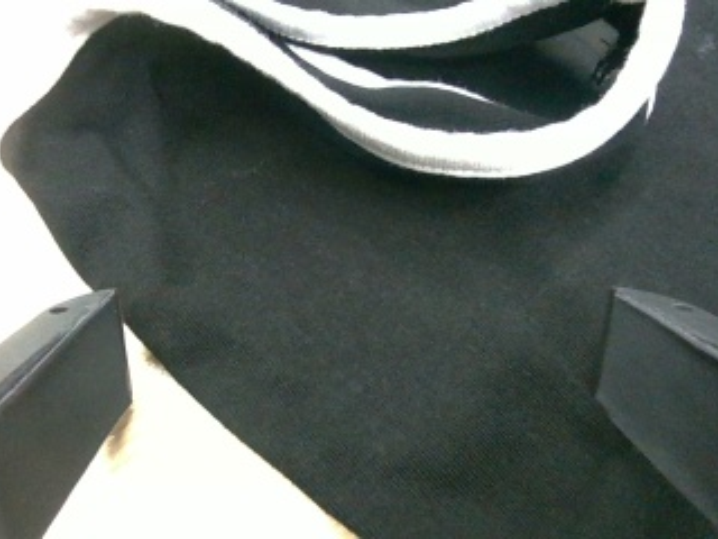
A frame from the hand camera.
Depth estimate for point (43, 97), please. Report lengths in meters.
0.114 meters.
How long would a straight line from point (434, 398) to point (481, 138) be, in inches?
It's about 1.9 inches.
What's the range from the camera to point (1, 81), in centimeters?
Around 13.5 centimeters.
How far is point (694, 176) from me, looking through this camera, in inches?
4.9 inches.
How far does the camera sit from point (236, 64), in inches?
4.6 inches from the camera.
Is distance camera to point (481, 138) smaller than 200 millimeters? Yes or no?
yes
